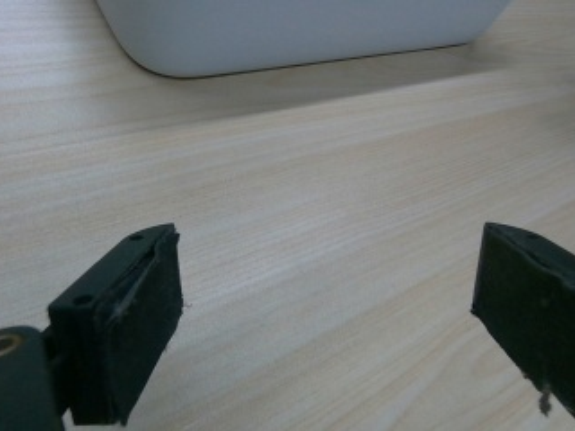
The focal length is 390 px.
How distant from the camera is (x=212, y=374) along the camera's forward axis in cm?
13.1

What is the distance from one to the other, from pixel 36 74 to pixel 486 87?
0.295 metres

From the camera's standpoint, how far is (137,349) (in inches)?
2.83

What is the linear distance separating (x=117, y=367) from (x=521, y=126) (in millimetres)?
310

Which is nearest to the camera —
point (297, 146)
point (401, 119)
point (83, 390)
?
point (83, 390)

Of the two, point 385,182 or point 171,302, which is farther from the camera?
point 385,182

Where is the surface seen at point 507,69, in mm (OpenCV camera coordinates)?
(189, -126, 327)

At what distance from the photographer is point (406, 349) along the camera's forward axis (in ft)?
0.517

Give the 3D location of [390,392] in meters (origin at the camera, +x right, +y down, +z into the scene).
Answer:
(0.039, 0.067, 0.146)

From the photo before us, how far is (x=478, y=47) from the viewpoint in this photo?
1.090ft

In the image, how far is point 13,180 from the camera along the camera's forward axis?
14.8 centimetres

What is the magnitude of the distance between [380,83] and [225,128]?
119 millimetres

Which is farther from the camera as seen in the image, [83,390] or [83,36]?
[83,36]

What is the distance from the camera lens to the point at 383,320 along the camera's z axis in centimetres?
16.1

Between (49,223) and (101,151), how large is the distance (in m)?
0.038

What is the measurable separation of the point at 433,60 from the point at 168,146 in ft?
0.725

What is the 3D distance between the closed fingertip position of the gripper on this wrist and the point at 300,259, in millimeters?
54

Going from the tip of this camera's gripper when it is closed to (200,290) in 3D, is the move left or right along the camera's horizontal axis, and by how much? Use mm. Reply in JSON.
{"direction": "left", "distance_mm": 45}

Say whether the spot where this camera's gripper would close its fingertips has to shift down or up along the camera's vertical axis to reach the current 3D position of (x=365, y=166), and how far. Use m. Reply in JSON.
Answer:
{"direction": "up", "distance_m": 0.034}

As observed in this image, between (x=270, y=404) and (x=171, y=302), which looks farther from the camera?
(x=270, y=404)

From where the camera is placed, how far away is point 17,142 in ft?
0.514

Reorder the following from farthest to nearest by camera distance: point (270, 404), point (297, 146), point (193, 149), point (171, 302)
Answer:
point (297, 146) > point (193, 149) > point (270, 404) > point (171, 302)

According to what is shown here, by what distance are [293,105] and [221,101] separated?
1.60 inches

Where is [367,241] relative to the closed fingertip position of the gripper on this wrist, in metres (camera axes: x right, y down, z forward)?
(0.025, 0.005, 0.068)

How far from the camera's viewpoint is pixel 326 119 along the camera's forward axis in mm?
220

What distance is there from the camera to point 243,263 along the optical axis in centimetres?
15.7

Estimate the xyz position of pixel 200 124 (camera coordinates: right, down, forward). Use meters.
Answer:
(-0.042, -0.044, 0.190)
